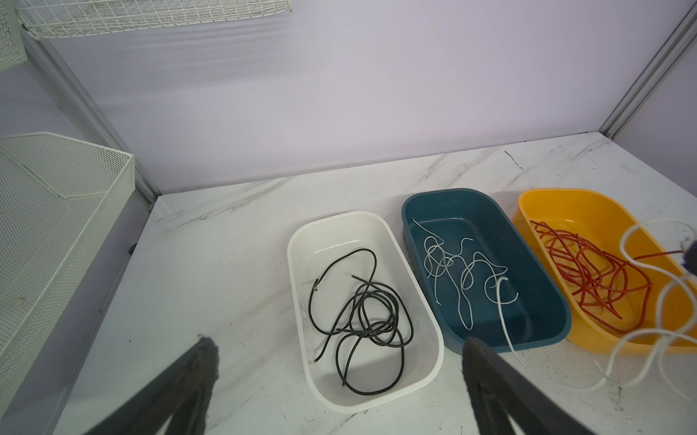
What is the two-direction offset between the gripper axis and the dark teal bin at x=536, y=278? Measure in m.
Right: 0.272 metres and down: 0.139 metres.
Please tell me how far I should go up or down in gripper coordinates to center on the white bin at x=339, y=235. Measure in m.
Down: 0.136 metres.
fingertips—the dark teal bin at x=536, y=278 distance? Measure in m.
0.365 metres.
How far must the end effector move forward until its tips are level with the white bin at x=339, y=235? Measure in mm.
307 millimetres.
